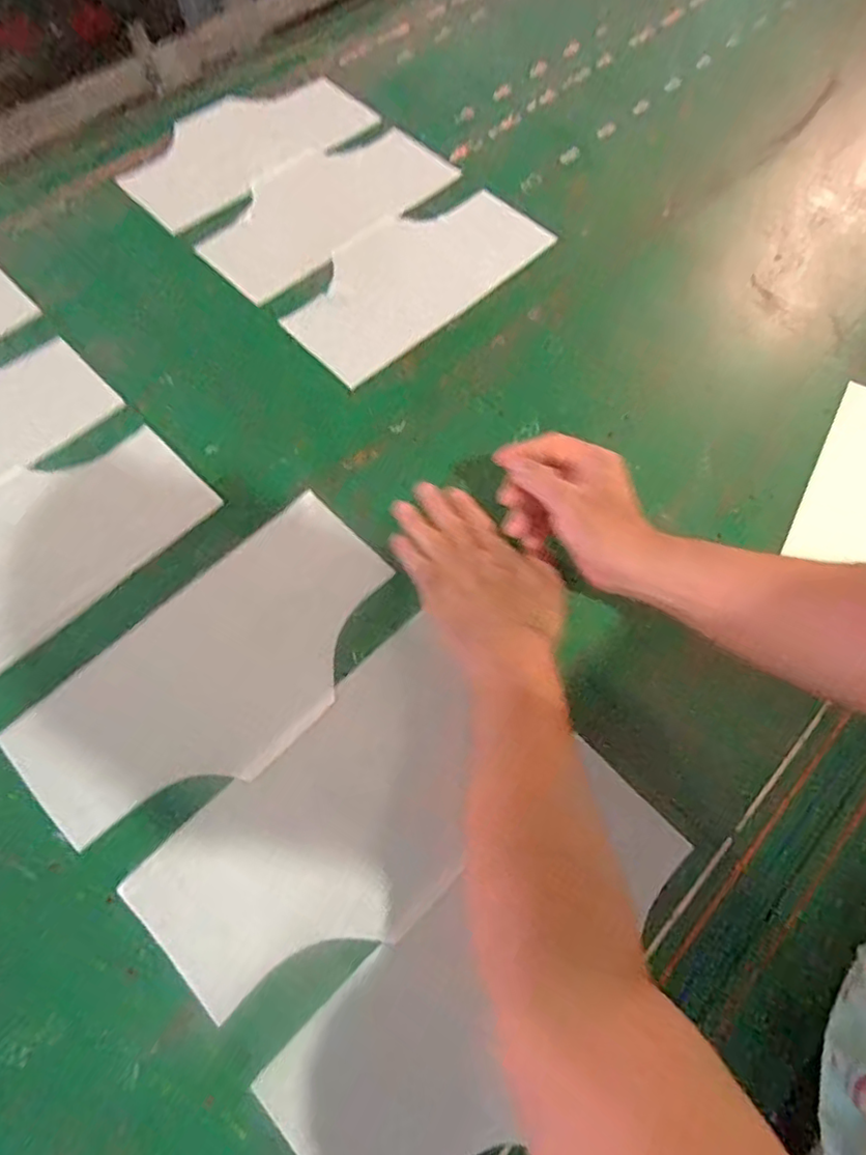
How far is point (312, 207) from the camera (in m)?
0.74
